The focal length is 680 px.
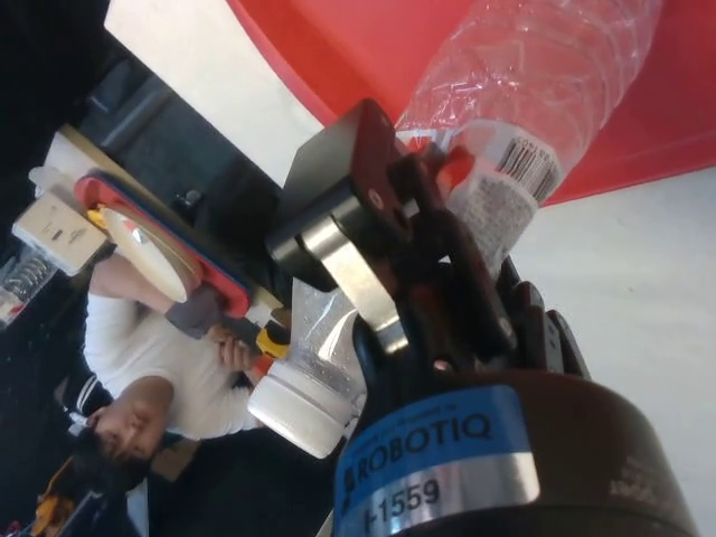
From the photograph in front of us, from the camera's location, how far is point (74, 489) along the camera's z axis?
2.92 meters

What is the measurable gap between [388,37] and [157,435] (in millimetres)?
1549

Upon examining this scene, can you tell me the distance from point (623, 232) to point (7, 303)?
122.2cm

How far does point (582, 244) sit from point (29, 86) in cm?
81.6

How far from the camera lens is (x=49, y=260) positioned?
1.37 m

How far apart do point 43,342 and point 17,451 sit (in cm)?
64.1

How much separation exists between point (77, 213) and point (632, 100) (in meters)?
1.21

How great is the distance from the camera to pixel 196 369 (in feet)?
6.12

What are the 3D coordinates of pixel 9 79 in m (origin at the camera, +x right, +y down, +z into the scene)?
(-0.459, -0.263, 0.898)

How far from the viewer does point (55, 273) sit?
55.65 inches

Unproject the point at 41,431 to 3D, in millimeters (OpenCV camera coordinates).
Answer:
(-1787, 846, 3855)

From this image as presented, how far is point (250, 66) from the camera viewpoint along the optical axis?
0.51 meters

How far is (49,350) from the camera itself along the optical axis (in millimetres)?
4091

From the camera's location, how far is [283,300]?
4.309 ft

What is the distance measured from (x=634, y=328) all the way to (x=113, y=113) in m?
1.37

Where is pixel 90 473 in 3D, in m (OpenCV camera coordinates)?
(-0.662, 0.474, 1.682)

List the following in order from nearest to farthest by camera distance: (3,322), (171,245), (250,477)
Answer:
1. (171,245)
2. (3,322)
3. (250,477)

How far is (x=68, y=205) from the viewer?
133.0 cm

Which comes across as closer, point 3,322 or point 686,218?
point 686,218

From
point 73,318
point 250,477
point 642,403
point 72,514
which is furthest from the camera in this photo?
point 73,318

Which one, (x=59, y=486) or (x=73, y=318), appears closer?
(x=59, y=486)

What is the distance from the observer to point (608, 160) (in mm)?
374

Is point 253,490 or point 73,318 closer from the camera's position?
point 253,490
